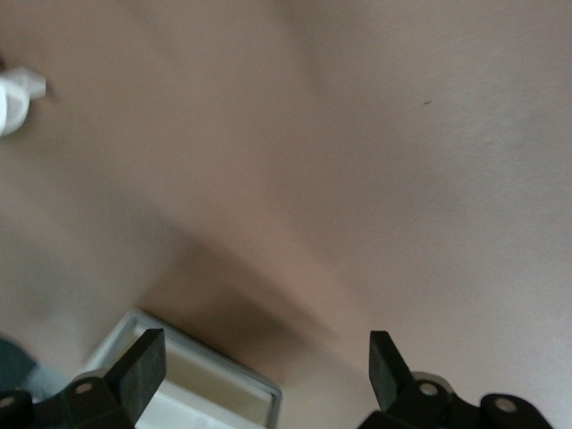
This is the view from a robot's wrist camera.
Which of these two is further from the camera: the spot at pixel (28, 334), the spot at pixel (185, 103)? Answer in JSON. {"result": "spot at pixel (28, 334)"}
Camera-wise, the spot at pixel (241, 390) or the spot at pixel (205, 79), which is closer? Answer in JSON. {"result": "spot at pixel (205, 79)"}
Give me the depth of the spot at pixel (348, 124). Give it in metres. Answer in JSON. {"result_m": 0.25}
Tell me the distance from the camera to the spot at pixel (224, 138). Give it in metres. Answer in JSON. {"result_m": 0.29}
What distance separates the spot at pixel (504, 264) from the camera in metres? Answer in JSON. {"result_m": 0.31}
Tell me the distance between the spot at pixel (348, 124) and the spot at pixel (185, 103). Give it in metres. Answer in JSON. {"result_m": 0.13}
Please compute the straight-line distance between the spot at pixel (241, 390) and the spot at pixel (28, 334). Give it in metres. Answer in JSON. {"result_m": 0.44}
